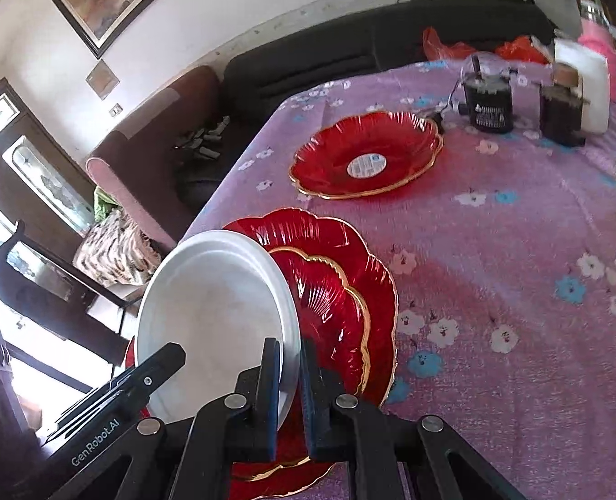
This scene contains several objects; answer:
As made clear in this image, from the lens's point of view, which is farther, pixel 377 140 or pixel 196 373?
pixel 377 140

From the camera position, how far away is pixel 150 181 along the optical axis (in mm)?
1070

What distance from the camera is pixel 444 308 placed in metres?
0.162

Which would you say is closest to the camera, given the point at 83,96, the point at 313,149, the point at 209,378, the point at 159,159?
the point at 209,378

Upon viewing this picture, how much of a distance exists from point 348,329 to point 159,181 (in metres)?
1.231

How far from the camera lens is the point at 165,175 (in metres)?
1.132

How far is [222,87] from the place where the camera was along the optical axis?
140.4 centimetres

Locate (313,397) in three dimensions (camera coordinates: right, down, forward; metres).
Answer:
(0.002, 0.046, 0.079)

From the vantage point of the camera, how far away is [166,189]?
1147 millimetres

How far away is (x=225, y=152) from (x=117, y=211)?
1.377 m

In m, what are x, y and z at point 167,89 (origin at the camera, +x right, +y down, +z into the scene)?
(-0.714, -0.875, 1.163)

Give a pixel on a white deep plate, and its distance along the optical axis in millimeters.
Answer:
[216,319], 174 millimeters

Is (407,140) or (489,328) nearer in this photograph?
(489,328)

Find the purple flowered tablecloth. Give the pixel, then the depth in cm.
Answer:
(493,278), 15.7 cm

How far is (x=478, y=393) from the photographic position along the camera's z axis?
0.120 metres

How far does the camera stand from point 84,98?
1593 millimetres

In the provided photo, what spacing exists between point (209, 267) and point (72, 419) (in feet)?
0.411

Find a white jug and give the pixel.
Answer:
(584,83)

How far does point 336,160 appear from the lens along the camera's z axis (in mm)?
307

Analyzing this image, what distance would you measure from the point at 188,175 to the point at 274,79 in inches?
26.25
